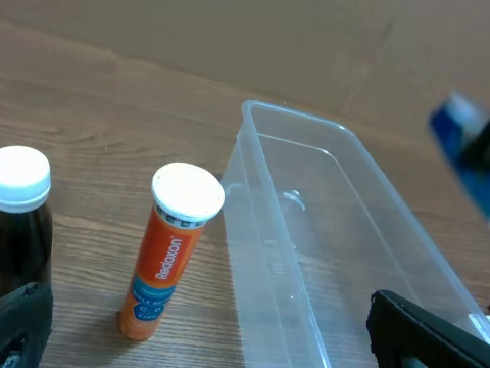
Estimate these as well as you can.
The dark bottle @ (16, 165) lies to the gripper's left.
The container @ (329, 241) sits thirty centimetres from the gripper's fingertips.
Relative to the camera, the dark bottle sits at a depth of sixteen centimetres.
